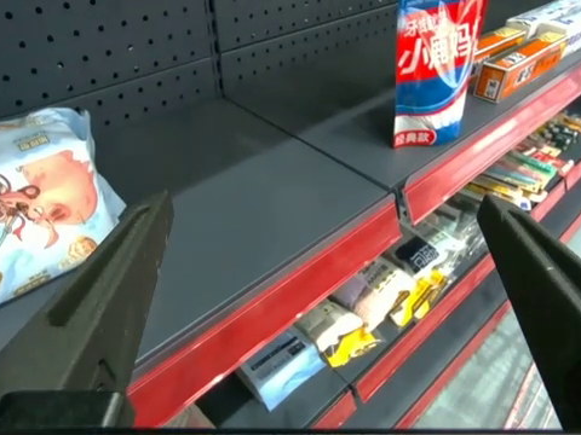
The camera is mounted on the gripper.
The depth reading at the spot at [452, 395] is 115.2 centimetres.
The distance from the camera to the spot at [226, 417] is 63.5 centimetres.
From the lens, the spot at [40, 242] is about 29.1 centimetres away.
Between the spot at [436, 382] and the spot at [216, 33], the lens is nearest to the spot at [216, 33].
